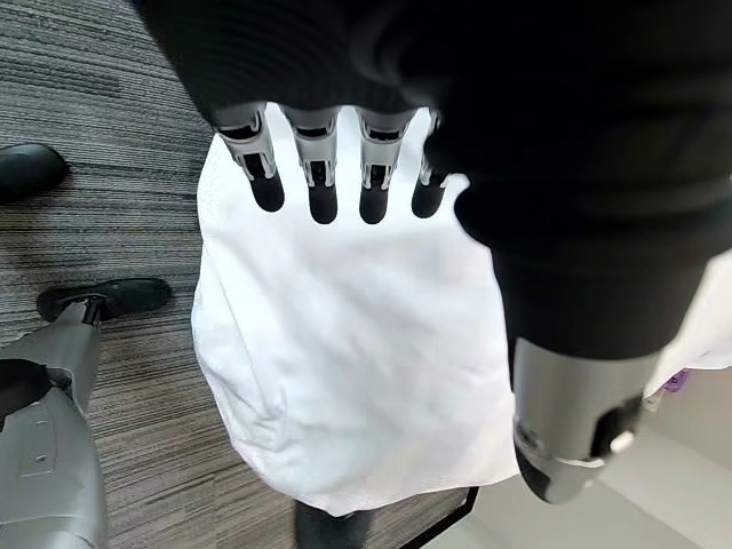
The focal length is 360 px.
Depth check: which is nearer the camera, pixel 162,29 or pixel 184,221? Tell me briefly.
That's pixel 162,29.

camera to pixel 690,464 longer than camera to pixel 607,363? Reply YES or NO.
YES

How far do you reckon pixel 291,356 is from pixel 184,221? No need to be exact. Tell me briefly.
My estimate is 56 cm.

